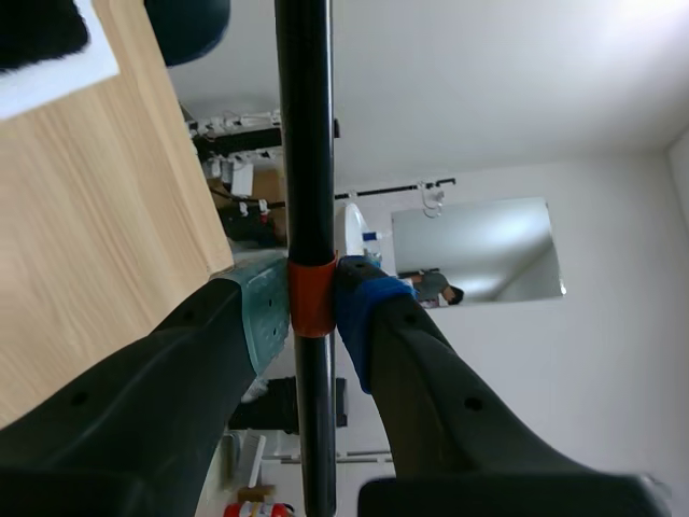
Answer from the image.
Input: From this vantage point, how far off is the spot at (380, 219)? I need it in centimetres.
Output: 261.5
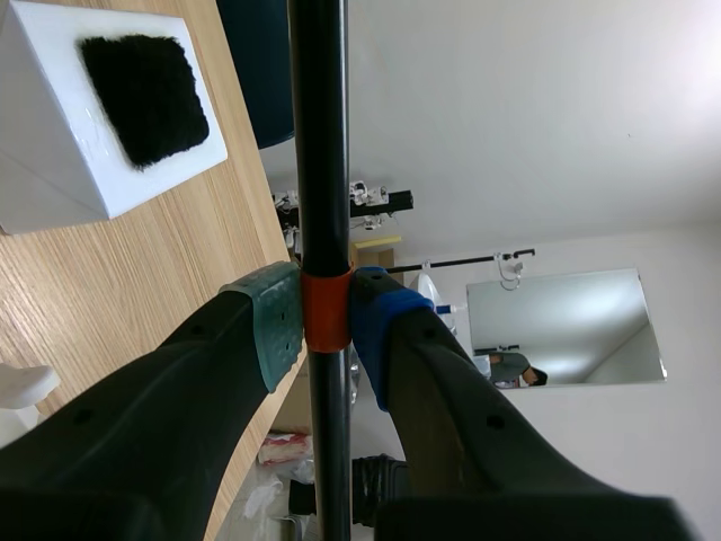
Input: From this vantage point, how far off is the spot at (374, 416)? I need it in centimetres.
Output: 238.8
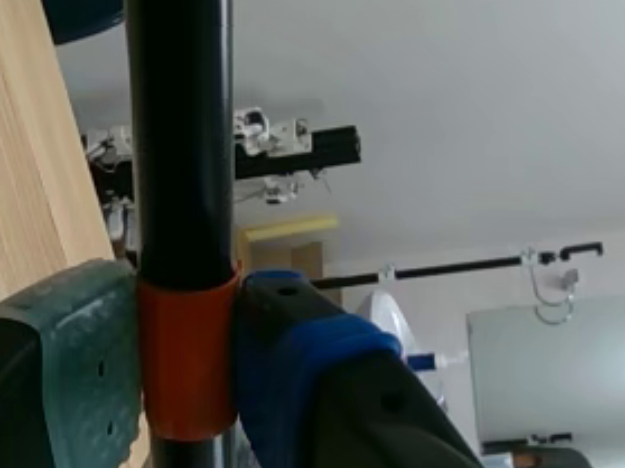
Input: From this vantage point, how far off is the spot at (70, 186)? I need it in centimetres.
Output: 61.3
